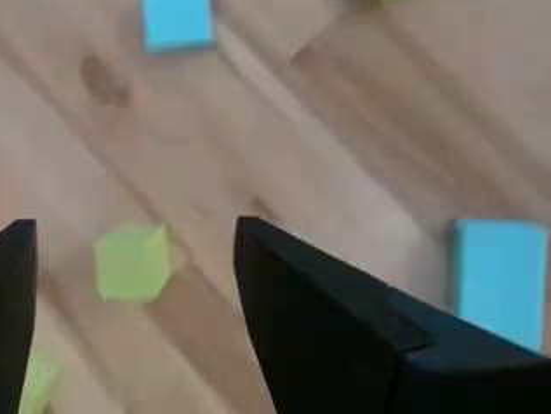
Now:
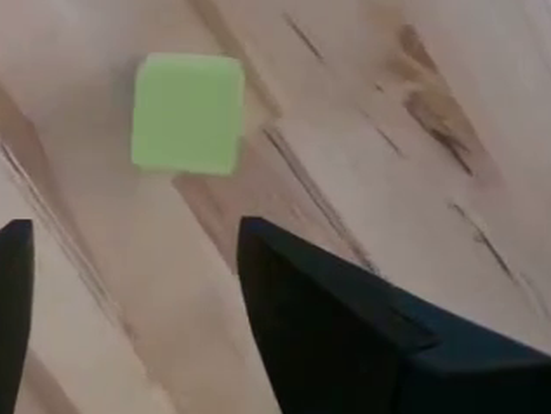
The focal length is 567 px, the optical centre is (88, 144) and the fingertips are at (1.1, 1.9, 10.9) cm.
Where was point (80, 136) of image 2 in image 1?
[80, 280]
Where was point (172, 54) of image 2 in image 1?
[126, 225]
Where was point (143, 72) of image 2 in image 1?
[99, 241]
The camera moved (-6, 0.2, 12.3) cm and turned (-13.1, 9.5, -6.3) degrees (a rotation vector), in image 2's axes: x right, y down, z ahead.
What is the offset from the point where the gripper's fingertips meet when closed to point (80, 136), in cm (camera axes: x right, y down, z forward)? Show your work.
Same point in image 1: (80, 280)
Lens distortion: small
With the camera's turn undone = (80, 280) rotated by (13.1, -9.5, 6.3) degrees = (-22, 142)
Parallax in x = -22 − 80 = -102 px
Pixels from centre = -22 − 88 = -110 px
Depth = (focal length × move right − pixels from centre × move ahead) ÷ parallax = (567 × (-6) − (-110) × 12.3) ÷ (-102) = (-3402 − (-1353)) ÷ (-102) = -2049 ÷ (-102) = 20.1 cm
Right of the camera = (x − centre x) × depth ÷ focal length = (80 − 88) × 20.1 ÷ 567 = -0.3 cm
Down from the camera = (y − centre y) × depth ÷ focal length = (136 − 144) × 20.1 ÷ 567 = -0.3 cm
Offset = (right, down, depth) − fingertips = (-0.3, -0.3, 20.1) − (1.1, 1.9, 10.9) = (-1.4, -2.2, 9.2) cm
Would closing now pinch that exact spot? no
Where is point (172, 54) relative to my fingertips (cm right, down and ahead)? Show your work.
Same point in image 1: (126, 225)
Lens distortion: small
With the camera's turn undone = (126, 225) rotated by (13.1, -9.5, 6.3) degrees = (30, 93)
Parallax in x = 30 − 172 = -142 px
Pixels from centre = 30 − 88 = -58 px
Depth = (focal length × move right − pixels from centre × move ahead) ÷ parallax = (567 × (-6) − (-58) × 12.3) ÷ (-142) = (-3402 − (-713.4)) ÷ (-142) = -2688.6 ÷ (-142) = 18.9 cm
Right of the camera = (x − centre x) × depth ÷ focal length = (172 − 88) × 18.9 ÷ 567 = 2.8 cm
Down from the camera = (y − centre y) × depth ÷ focal length = (54 − 144) × 18.9 ÷ 567 = -3.0 cm
Offset = (right, down, depth) − fingertips = (2.8, -3.0, 18.9) − (1.1, 1.9, 10.9) = (1.7, -4.9, 8.0) cm
Would closing now pinch that exact spot? no
